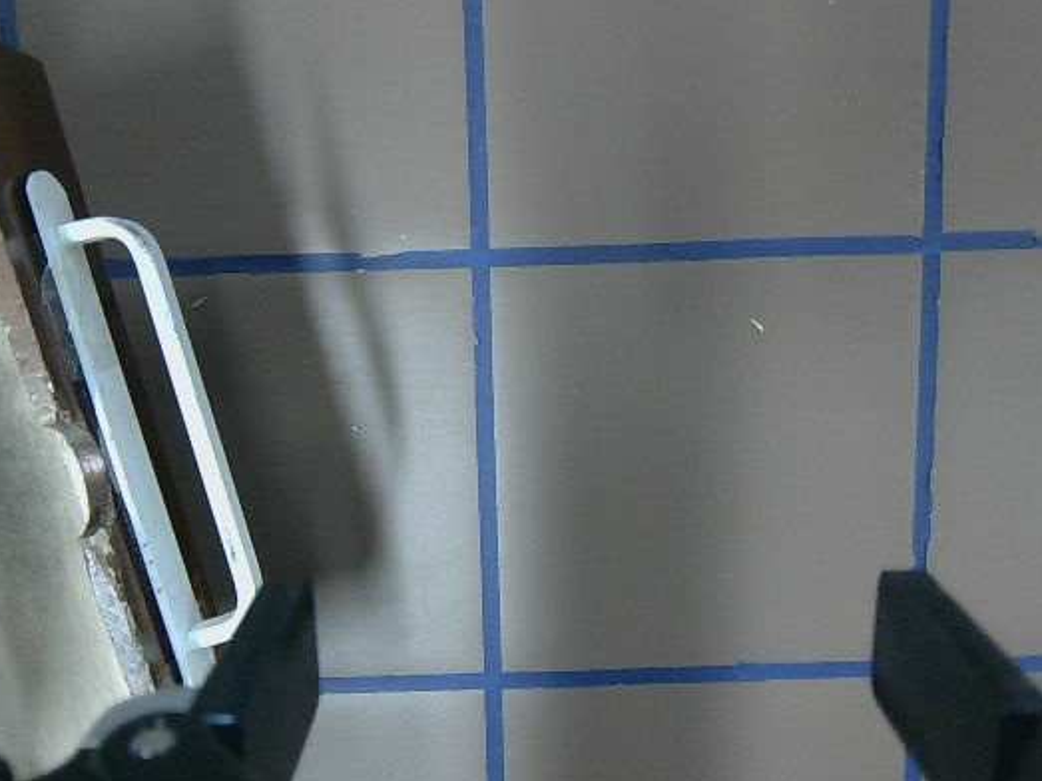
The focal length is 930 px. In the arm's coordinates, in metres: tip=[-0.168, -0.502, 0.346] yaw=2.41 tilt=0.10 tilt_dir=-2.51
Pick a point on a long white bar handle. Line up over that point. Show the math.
Long white bar handle: pixel (64, 236)
Going straight down, the gripper lands at: (549, 378)
Offset right in the image ≈ -0.179 m
Offset up in the image ≈ 0.072 m
Image right, in the arm's axes = (cos(yaw), sin(yaw)) = (cos(2.41), sin(2.41)) = (-0.744, 0.668)
Image up, in the arm's axes = (-sin(yaw), cos(yaw)) = (-0.668, -0.744)
Move = offset right × image right + offset up × image up = -0.179 × (-0.744, 0.668) + 0.072 × (-0.668, -0.744) = (0.085, -0.173) m
Goal = tip + move = (-0.168, -0.502) + (0.085, -0.173) = (-0.083, -0.675) m
Distance to move = √(0.085² + (-0.173)²) = 0.193 m
Lined up already (within 0.02 m)? 0.193 ≥ 0.02, so no
